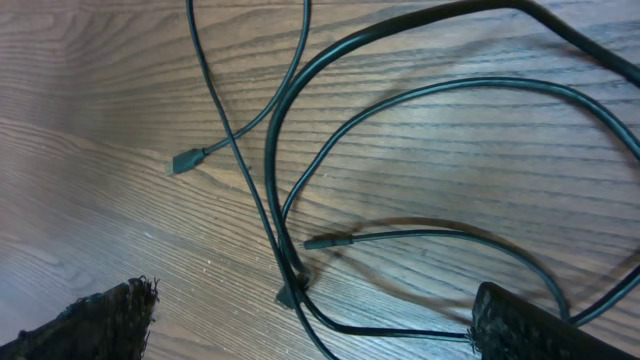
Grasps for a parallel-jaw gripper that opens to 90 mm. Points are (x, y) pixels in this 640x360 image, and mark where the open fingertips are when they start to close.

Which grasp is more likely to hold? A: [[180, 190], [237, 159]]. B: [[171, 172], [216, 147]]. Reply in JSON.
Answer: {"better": "B", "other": "misses"}

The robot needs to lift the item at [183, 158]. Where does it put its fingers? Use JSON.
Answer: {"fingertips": [[165, 181], [222, 134]]}

